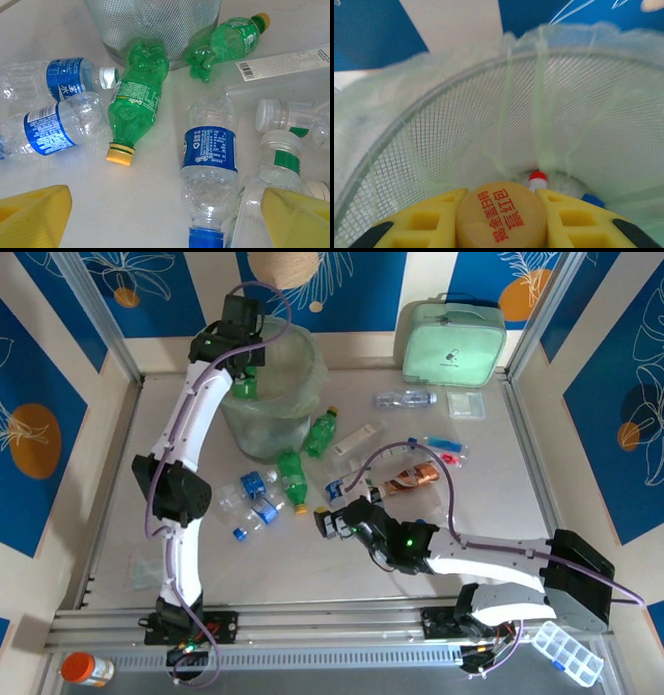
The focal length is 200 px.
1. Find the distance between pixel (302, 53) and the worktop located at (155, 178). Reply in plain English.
The distance from pixel (302, 53) to the worktop located at (155, 178) is 24.0 centimeters.
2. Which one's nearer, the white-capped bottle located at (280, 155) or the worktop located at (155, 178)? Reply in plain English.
Looking at the white-capped bottle located at (280, 155) and the worktop located at (155, 178), the camera sits closer to the white-capped bottle.
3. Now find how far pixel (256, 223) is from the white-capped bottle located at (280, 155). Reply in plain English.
The segment joining the white-capped bottle located at (280, 155) and pixel (256, 223) has a length of 7.1 centimeters.
